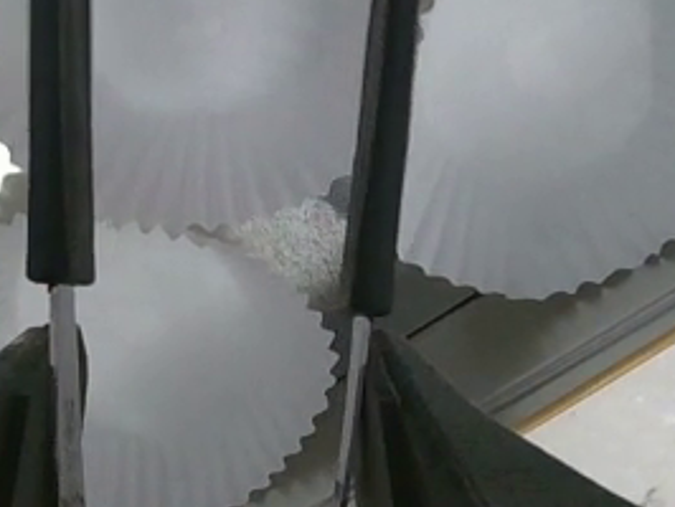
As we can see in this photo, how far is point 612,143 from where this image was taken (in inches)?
8.17

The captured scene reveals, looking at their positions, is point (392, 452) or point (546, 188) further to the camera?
point (546, 188)

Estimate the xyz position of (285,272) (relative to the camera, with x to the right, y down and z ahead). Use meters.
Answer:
(-0.012, 0.004, 0.221)

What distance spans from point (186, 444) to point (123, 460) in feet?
0.048

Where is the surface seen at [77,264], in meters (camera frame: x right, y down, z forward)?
(-0.034, 0.001, 0.127)

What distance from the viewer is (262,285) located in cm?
22.1

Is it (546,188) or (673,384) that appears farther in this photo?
(673,384)

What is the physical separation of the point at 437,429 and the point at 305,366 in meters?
0.114

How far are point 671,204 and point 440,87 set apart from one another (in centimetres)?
5.1

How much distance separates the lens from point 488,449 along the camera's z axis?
0.319 ft

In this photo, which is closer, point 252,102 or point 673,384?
point 252,102

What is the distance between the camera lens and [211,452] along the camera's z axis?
0.222 meters

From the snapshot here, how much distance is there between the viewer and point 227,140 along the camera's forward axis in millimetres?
207

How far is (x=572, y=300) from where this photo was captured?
0.676ft

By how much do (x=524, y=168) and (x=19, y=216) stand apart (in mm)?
105

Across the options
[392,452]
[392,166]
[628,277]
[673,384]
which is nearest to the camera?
[392,452]

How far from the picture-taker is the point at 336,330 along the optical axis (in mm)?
222

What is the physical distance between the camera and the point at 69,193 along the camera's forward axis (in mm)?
125

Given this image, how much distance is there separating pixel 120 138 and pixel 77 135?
7.9 cm

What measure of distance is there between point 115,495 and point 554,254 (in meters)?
0.107

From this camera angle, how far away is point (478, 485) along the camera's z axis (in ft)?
0.288

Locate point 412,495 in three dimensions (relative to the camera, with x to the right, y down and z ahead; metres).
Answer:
(0.007, 0.023, 0.096)

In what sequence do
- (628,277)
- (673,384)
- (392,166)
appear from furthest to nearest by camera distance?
(673,384) > (628,277) > (392,166)
